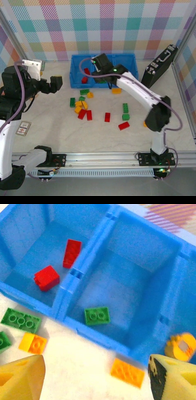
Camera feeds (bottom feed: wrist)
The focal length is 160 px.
TCP delta to the orange lego near (x=127, y=372): Right 6.2 centimeters, then down 18.0 centimeters, then forward 14.4 centimeters.
